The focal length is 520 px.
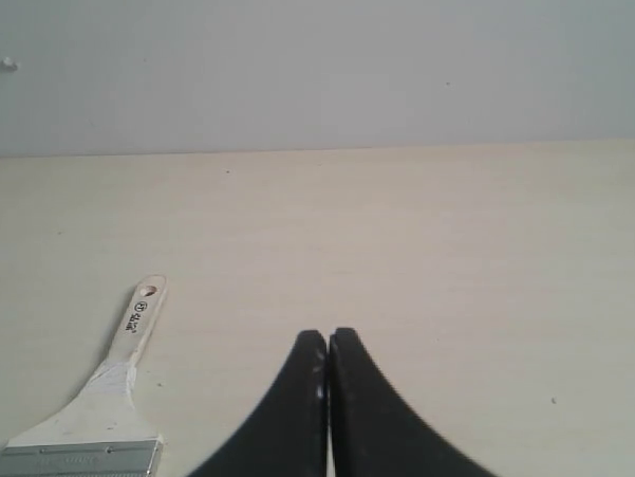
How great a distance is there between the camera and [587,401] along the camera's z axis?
338mm

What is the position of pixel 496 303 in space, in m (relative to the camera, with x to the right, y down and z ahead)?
(0.142, 0.051, 0.418)

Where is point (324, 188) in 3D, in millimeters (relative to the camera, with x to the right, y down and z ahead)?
(8, -57, 590)

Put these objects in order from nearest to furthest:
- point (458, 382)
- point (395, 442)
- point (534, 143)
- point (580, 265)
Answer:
point (395, 442) < point (458, 382) < point (580, 265) < point (534, 143)

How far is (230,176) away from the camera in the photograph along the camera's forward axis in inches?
24.61

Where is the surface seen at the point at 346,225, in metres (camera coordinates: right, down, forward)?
(0.029, -0.013, 0.523)

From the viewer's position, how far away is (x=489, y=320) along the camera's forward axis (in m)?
0.401

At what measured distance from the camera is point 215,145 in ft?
2.286

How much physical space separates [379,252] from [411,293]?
6.4 centimetres

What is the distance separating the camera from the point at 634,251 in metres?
0.465

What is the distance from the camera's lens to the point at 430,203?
0.550 meters

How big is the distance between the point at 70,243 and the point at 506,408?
1.372 feet

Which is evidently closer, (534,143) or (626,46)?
(626,46)

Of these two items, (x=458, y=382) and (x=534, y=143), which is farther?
(x=534, y=143)

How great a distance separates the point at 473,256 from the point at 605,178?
0.224 m

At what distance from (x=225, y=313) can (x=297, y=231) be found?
129 mm

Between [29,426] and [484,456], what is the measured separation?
0.284 meters

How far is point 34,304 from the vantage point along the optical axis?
1.450 ft

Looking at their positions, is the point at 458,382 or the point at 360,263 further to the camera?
the point at 360,263

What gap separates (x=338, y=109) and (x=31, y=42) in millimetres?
383

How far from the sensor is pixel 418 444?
0.241 feet

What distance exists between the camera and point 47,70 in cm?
65.4

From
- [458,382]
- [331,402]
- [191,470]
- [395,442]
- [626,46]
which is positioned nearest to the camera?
[395,442]
